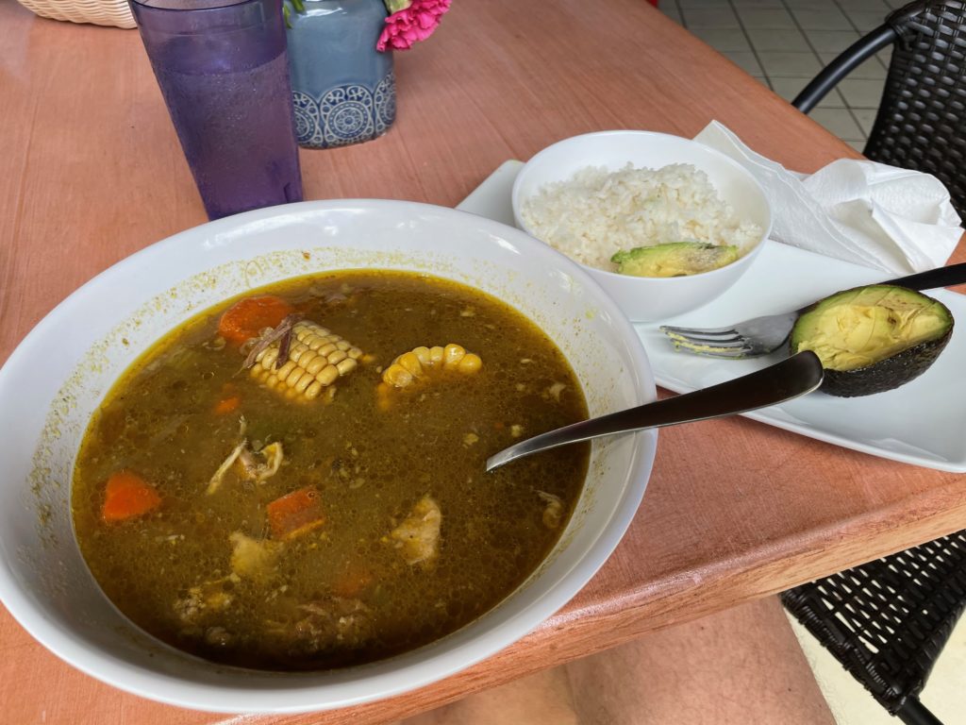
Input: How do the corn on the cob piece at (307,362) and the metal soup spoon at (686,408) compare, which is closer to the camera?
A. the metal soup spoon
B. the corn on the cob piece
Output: A.
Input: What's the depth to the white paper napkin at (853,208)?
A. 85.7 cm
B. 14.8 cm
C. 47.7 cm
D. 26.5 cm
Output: C.
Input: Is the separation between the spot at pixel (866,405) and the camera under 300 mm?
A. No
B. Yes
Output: A.
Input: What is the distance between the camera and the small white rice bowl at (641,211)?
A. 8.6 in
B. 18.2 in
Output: B.
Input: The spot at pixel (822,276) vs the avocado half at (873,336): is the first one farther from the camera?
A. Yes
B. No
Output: A.
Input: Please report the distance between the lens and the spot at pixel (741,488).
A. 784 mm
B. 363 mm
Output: B.
